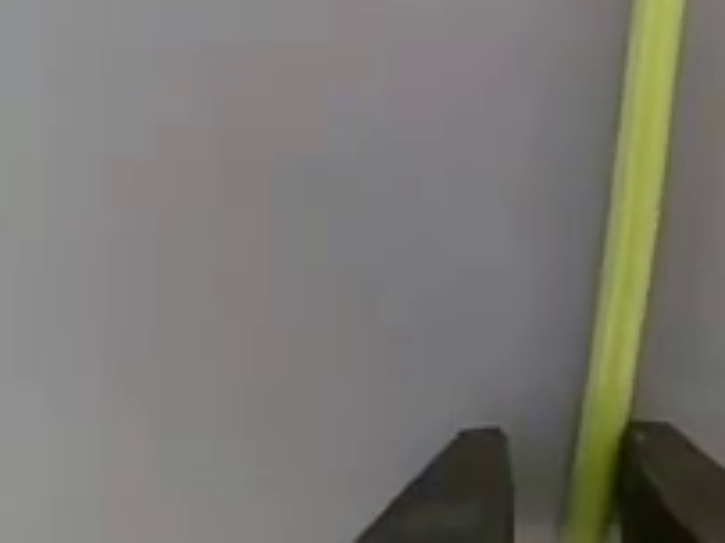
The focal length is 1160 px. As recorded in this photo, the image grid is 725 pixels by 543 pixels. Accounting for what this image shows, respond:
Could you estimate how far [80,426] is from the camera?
0.12 meters

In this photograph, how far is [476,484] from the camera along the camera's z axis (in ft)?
0.29

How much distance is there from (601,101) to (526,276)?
0.058 ft

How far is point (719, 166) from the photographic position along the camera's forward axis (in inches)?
4.10

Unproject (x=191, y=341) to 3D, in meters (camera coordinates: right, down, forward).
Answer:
(-0.017, 0.007, 0.115)

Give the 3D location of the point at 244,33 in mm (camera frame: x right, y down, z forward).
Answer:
(-11, -22, 109)

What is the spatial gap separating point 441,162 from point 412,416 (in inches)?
0.99

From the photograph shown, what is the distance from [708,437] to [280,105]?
5.2 centimetres

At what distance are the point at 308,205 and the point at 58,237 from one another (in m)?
0.03

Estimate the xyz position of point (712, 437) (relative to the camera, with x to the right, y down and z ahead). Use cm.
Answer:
(3.4, 1.6, 10.9)

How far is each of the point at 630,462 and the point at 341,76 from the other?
4.4 cm

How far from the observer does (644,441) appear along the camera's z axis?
0.10m

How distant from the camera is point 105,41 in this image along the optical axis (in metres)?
0.11

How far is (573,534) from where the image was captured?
112mm

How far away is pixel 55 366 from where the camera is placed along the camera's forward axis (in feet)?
0.39

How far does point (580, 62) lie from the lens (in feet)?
0.34

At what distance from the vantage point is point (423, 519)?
8.3 centimetres
